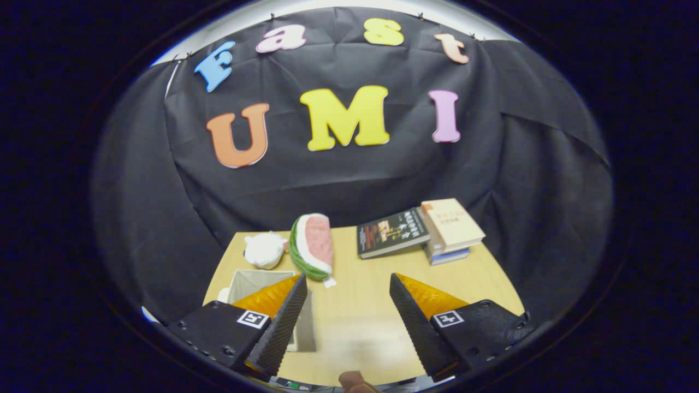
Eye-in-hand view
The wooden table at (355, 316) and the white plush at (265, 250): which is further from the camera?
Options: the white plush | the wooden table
the white plush

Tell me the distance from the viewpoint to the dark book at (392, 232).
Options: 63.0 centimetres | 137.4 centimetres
63.0 centimetres

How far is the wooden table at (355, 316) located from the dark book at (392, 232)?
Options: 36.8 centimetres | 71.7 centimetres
36.8 centimetres

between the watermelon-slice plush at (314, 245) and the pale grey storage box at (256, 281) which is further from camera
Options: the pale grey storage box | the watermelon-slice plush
the watermelon-slice plush

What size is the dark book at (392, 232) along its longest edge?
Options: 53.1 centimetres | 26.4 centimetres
26.4 centimetres

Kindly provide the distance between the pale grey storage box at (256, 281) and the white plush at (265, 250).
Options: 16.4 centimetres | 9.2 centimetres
16.4 centimetres

